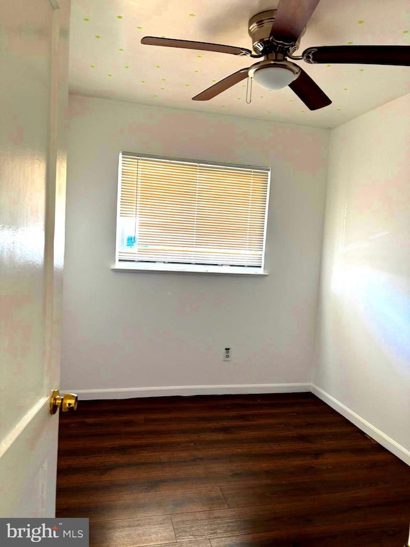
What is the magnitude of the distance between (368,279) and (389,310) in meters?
0.33

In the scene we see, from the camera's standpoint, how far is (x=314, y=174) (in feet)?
11.8

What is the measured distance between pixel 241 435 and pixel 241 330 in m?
1.01

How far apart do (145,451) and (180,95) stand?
264 centimetres

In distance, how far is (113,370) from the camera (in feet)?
10.9

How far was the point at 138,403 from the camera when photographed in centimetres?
330

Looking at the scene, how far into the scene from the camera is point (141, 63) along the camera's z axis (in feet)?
8.07

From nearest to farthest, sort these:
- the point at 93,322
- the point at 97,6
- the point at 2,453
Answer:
the point at 2,453, the point at 97,6, the point at 93,322

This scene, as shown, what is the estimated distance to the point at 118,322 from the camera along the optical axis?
332 centimetres

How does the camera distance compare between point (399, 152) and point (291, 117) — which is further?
point (291, 117)

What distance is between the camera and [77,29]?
211 cm

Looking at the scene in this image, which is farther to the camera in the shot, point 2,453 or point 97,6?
point 97,6

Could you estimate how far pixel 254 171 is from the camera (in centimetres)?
350

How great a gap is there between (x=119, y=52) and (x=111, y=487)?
2582 mm

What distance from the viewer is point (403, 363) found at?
8.59ft

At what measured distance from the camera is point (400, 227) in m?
2.69

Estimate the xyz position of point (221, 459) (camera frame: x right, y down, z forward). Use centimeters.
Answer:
(11, 122, 248)

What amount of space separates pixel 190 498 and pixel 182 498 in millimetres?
46

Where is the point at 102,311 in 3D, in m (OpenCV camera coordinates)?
(-0.90, 0.34, 3.29)

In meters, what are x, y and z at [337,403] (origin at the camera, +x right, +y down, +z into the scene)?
(1.17, 1.15, 3.33)

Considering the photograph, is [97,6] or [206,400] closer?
[97,6]

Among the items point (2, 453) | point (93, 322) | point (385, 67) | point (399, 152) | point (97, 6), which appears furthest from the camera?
point (93, 322)

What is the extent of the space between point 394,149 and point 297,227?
1.09m
